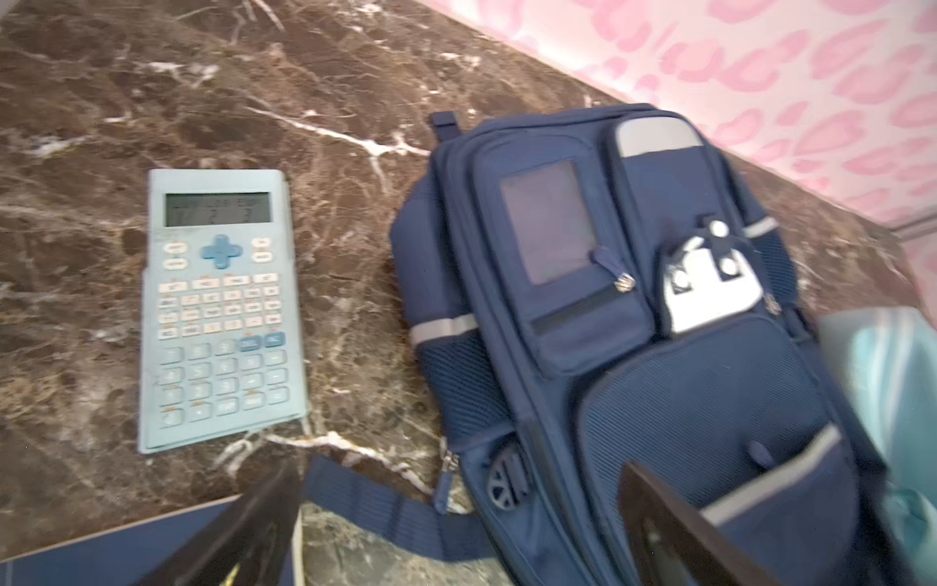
Using column numbers that increase to the right, is the column of the metal zipper slider at pixel (603, 257) the bigger number compared with the navy strap at pixel (447, 538)?
1: no
2: yes
2

If the navy strap at pixel (447, 538) is pushed straight away from the blue calculator at pixel (222, 373), which way does the navy strap at pixel (447, 538) slide in the image, right or left?
1: right
2: left
1

If a push sent the metal zipper slider at pixel (603, 257) sliding toward the blue calculator at pixel (222, 373), which direction would it head from the camera's viewpoint, left or right?
1: right
2: left
2

If something struck the bag at pixel (613, 340) on its right as seen in the photo, would the bag at pixel (613, 340) move toward the edge or the middle of the frame?
1: the edge
2: the middle
2

